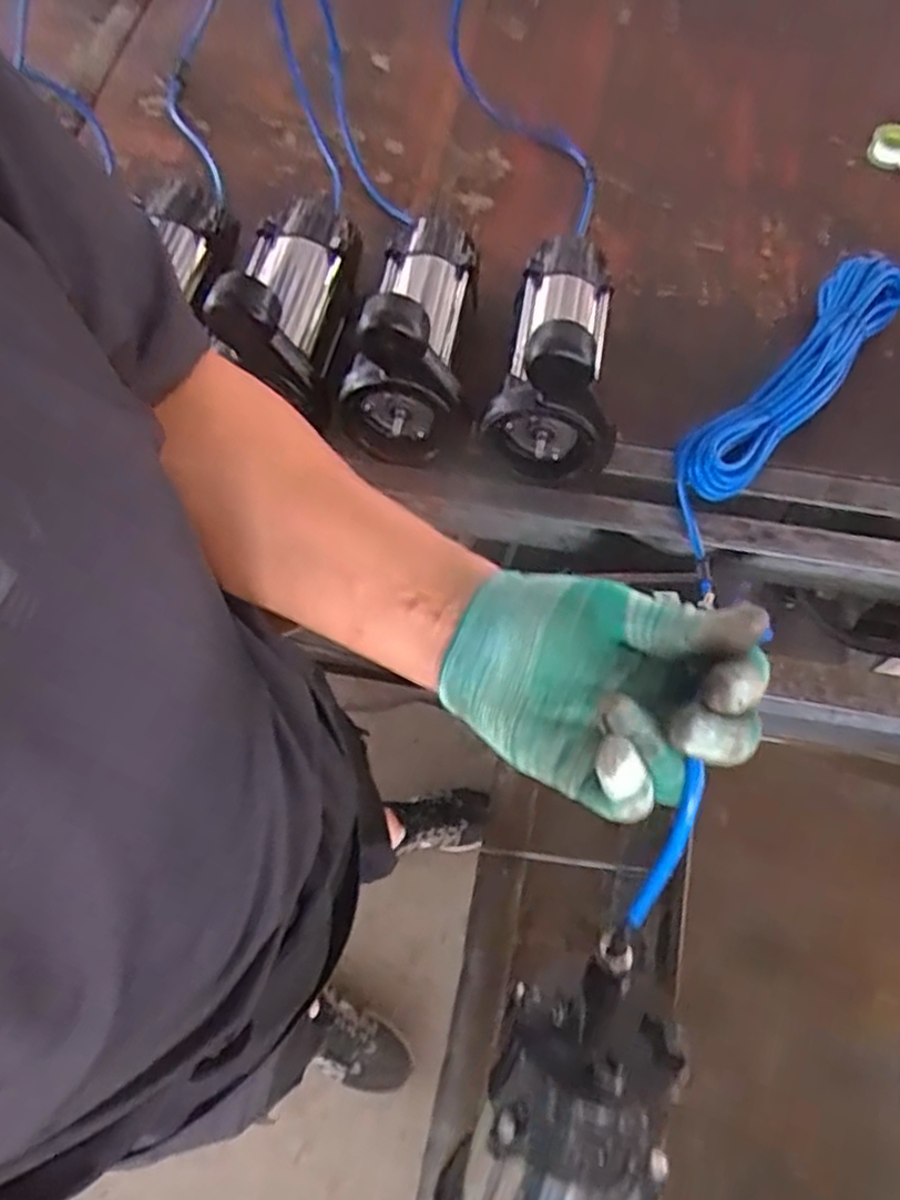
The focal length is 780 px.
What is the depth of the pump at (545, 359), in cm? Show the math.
Edge pixels: (590, 239), (525, 477)
Physical size: about 23.3 cm
Size in the image = sqrt((590 - 525)^2 + (477 - 239)^2) = 247 px
Depth = focal length * physical size / size in the image = 780 * 23.3 / 247 = 73.6 cm
